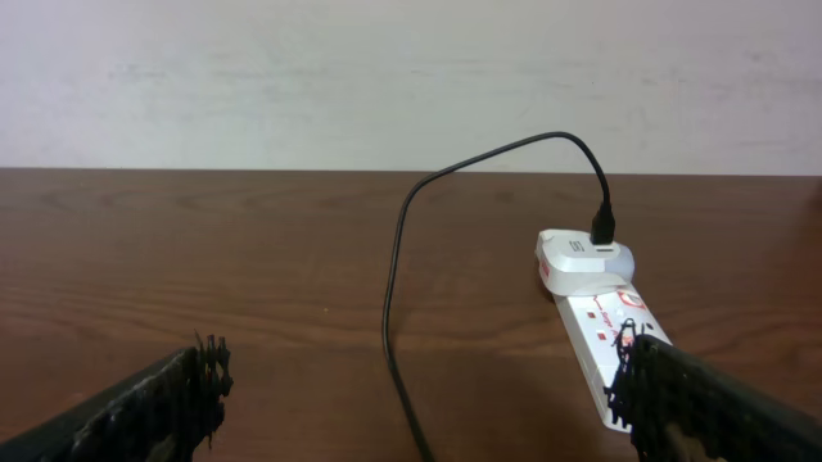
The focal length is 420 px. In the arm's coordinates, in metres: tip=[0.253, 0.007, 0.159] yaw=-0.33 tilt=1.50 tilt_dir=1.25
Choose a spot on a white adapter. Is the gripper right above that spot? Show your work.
White adapter: pixel (586, 270)
Spot straight below the gripper: below the image
Error right in the image ≈ 0.134 m
Error up in the image ≈ 0.204 m
Image right, in the arm's axes = (cos(yaw), sin(yaw)) = (cos(-0.33), sin(-0.33)) = (0.946, -0.324)
Image up, in the arm's axes = (-sin(yaw), cos(yaw)) = (0.324, 0.946)
Move = error right · image right + error up · image up = 0.134 · (0.946, -0.324) + 0.204 · (0.324, 0.946) = (0.193, 0.150) m
Target = tip + move = (0.253, 0.007) + (0.193, 0.150) = (0.446, 0.157) m
Length of the move = √(0.193² + 0.150²) = 0.244 m
Lined up (within 0.02 m)? 0.244 ≥ 0.02, so no
